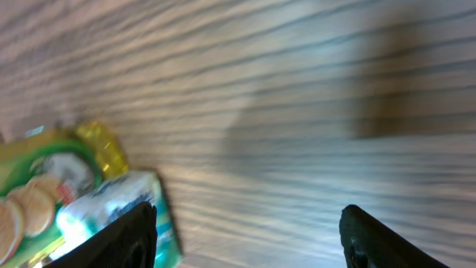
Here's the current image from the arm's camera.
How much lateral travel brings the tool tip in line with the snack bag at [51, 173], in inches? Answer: Left 4.3 inches
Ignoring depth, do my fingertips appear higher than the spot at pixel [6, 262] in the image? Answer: Yes
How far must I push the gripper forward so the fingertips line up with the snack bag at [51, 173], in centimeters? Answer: Around 4.2 centimeters
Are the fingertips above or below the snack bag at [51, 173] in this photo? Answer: Below
